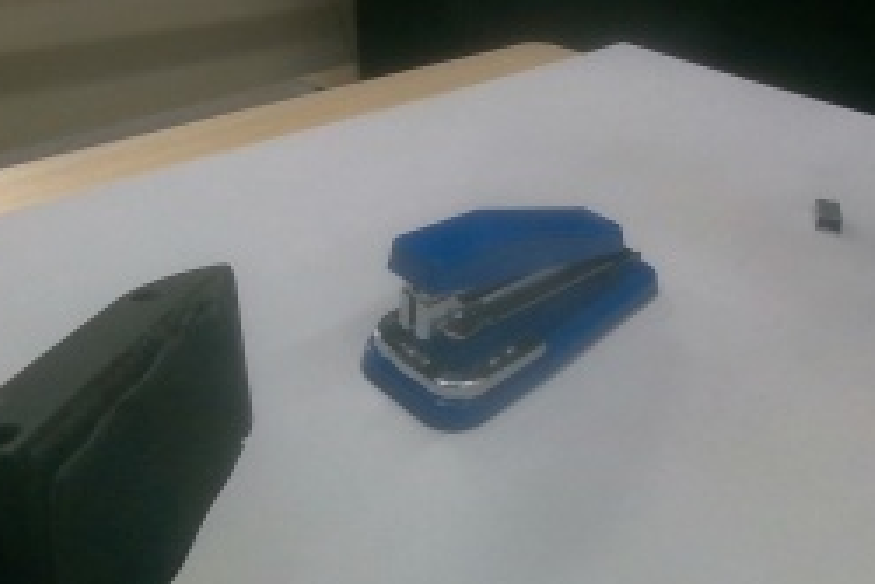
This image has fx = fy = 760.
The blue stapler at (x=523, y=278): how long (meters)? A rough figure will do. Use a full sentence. The overall length of the blue stapler at (x=523, y=278) works out to 0.11 m.
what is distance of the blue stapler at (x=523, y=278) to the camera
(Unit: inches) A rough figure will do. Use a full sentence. The depth of the blue stapler at (x=523, y=278) is 12 in.
